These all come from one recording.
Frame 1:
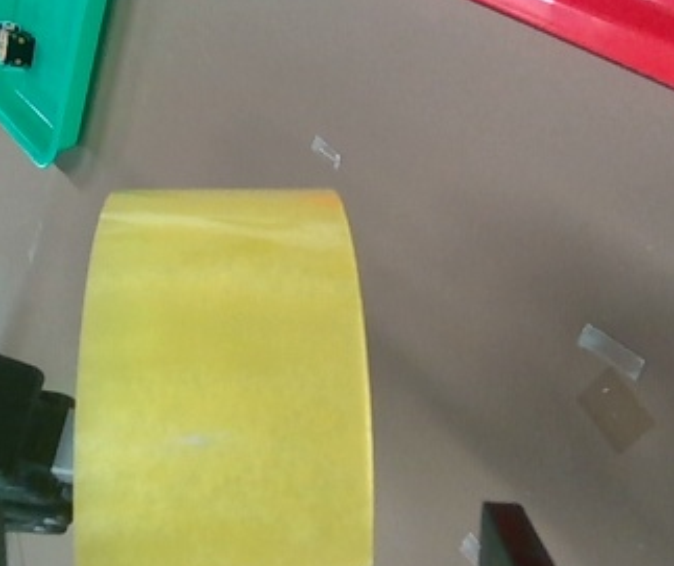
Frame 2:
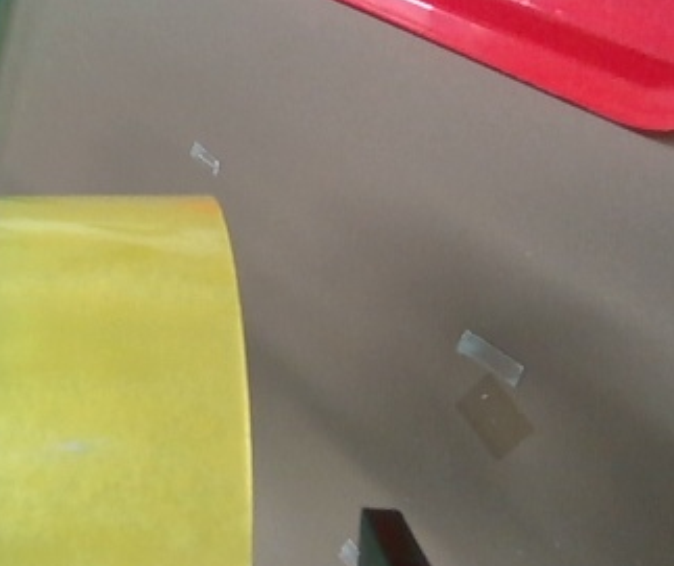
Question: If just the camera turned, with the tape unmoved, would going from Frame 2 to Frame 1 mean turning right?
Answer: no

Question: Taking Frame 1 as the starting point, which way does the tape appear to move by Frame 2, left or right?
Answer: left

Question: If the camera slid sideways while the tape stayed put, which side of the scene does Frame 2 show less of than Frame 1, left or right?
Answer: left

